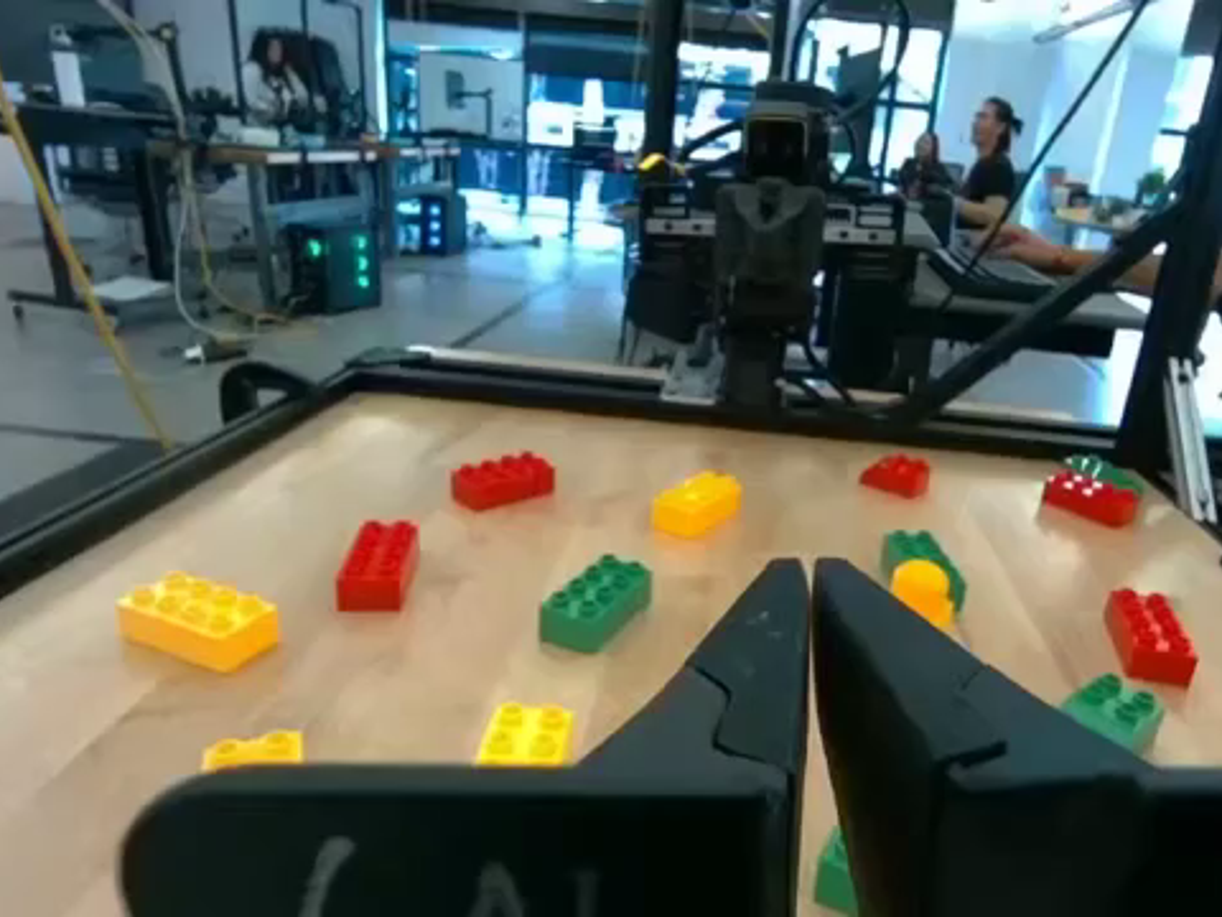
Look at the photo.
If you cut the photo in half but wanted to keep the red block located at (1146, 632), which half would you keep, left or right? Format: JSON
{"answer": "right"}
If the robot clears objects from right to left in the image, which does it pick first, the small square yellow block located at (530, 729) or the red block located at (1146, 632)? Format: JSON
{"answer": "the red block"}
